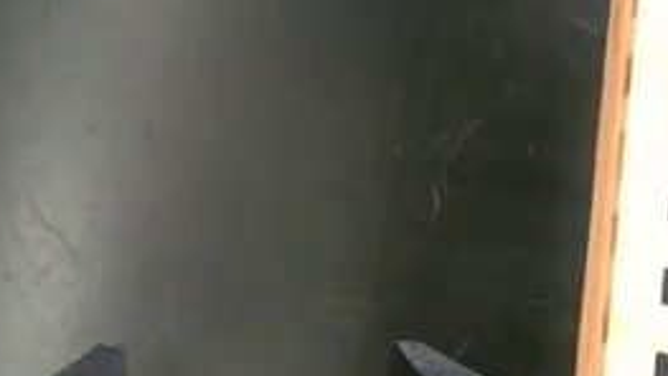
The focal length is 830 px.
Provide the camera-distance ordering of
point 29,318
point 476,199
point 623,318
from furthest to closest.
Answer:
1. point 476,199
2. point 29,318
3. point 623,318

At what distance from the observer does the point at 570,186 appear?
0.47m

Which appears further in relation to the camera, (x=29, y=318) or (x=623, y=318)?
(x=29, y=318)

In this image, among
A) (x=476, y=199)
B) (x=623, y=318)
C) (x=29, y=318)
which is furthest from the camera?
(x=476, y=199)

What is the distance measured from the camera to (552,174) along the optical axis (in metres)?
0.47

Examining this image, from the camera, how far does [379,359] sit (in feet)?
1.42

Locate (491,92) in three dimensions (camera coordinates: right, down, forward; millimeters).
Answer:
(82, -50, 472)

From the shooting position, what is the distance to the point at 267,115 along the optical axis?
0.44 meters

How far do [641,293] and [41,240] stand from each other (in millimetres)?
276

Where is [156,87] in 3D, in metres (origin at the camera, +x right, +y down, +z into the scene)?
(-0.094, -0.053, 0.433)

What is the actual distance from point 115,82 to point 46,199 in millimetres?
71

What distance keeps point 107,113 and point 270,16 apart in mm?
102

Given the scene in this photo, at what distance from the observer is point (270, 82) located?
44.7 cm

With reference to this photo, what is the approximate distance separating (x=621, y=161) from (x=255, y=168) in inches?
7.81

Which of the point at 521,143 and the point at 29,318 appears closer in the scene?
the point at 29,318

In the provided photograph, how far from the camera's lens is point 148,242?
16.44 inches

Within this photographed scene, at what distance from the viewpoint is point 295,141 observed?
44.4 cm

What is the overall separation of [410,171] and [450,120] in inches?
1.43

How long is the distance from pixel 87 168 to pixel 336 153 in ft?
0.43

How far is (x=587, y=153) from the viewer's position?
1.565 feet

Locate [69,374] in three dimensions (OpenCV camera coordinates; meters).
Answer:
(-0.030, 0.021, 0.091)

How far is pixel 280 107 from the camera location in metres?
0.45

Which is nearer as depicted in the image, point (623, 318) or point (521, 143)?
point (623, 318)
